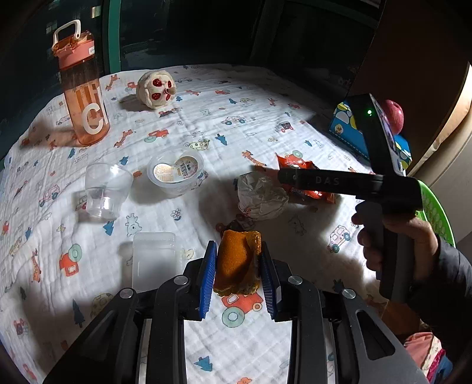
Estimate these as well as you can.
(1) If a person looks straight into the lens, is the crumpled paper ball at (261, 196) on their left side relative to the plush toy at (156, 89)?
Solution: yes
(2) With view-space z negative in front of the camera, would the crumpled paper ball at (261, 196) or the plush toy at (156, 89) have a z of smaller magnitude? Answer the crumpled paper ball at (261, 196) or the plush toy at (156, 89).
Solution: the crumpled paper ball
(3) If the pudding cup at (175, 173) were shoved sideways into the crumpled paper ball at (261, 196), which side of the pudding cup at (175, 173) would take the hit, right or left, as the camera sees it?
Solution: right
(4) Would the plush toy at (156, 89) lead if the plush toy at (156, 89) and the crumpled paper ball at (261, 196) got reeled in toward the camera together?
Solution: no
